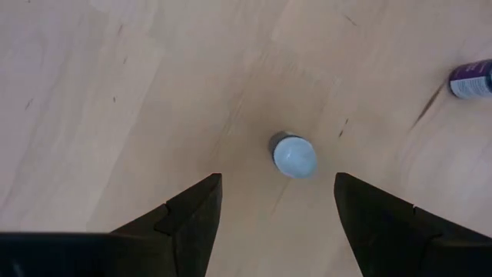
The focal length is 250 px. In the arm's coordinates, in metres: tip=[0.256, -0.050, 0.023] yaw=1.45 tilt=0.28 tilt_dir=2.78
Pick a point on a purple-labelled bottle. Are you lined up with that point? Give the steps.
Purple-labelled bottle: at (470, 79)
Where the gripper would land: (262, 170)
Gap right in the picture ≈ 0.106 m
Gap up in the picture ≈ 0.049 m
Picture right, in the arm's axes = (cos(yaw), sin(yaw)) = (cos(1.45), sin(1.45)) = (0.121, 0.993)
Picture up, in the arm's axes = (-sin(yaw), cos(yaw)) = (-0.993, 0.121)
Move = gap right * picture right + gap up * picture up = 0.106 * (0.121, 0.993) + 0.049 * (-0.993, 0.121) = (-0.036, 0.111) m
New position = tip + move = (0.256, -0.050) + (-0.036, 0.111) = (0.220, 0.061) m
Length of the move = sqrt((-0.036)^2 + 0.111^2) = 0.117 m
Lined up (within 0.02 m)? 0.117 >= 0.02, so no
